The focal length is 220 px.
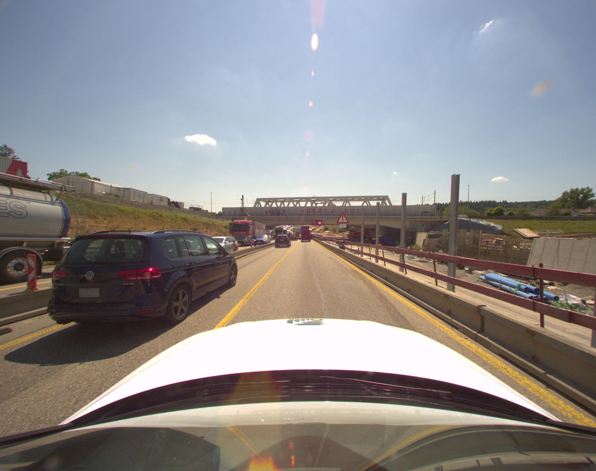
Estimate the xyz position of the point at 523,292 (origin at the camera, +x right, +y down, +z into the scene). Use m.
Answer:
(14.23, 3.68, 14.34)

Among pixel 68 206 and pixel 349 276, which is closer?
pixel 349 276

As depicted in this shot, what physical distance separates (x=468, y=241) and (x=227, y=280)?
1928 inches

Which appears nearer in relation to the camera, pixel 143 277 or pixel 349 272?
pixel 143 277

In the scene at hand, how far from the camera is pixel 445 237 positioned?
4628cm

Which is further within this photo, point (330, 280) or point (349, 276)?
point (349, 276)

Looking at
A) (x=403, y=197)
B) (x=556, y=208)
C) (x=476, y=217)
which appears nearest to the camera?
(x=403, y=197)

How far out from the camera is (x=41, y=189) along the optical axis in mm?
8981

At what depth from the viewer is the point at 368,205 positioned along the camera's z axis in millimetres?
77127

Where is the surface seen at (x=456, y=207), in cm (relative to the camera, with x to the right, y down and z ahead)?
(688, -117, 993)

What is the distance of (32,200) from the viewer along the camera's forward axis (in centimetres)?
789

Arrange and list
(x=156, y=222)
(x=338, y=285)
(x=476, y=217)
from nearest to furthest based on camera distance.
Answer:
(x=338, y=285) < (x=156, y=222) < (x=476, y=217)

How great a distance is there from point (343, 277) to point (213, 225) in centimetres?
4536

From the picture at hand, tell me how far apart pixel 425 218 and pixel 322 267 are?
199 ft

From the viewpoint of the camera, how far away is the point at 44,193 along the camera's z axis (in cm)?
852

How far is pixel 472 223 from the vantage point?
56.7 metres

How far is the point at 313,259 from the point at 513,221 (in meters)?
66.1

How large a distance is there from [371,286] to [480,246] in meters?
41.4

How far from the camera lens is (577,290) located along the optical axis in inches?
665

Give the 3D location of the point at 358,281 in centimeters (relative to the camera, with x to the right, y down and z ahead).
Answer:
(182, 151, 719)

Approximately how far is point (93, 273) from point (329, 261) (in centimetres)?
1093

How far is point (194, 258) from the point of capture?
182 inches

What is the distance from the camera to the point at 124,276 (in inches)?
112
